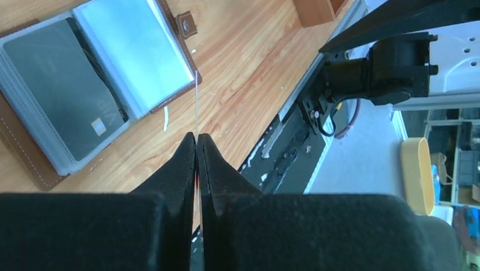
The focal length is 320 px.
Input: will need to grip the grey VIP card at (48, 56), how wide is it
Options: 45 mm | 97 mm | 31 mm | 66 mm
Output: 45 mm
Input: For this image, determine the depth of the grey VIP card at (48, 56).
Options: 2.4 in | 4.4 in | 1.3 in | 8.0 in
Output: 8.0 in
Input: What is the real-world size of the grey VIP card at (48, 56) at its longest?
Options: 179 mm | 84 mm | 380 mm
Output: 84 mm
